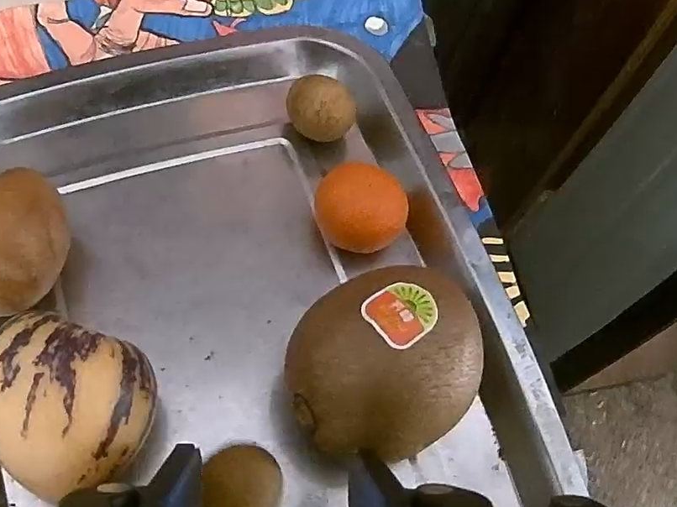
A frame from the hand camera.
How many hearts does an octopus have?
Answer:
An octopus has three hearts.
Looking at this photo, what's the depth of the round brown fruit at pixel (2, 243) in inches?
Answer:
7.0
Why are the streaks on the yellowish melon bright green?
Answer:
They're dark purple, not green.
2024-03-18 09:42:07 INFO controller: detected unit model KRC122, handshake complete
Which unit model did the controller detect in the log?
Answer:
KRC122
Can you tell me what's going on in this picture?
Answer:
Several fruits, including a kiwi with a sticker, an orange and a striped melon, sit in a metal tray on a colourful illustrated surface, with dark gripper fingers at the bottom edge.
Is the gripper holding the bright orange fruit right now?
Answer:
No, it isn't holding it.
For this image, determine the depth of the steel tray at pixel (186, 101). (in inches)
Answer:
9.9
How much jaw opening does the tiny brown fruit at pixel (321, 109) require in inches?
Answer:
1.1
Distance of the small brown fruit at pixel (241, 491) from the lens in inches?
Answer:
6.9
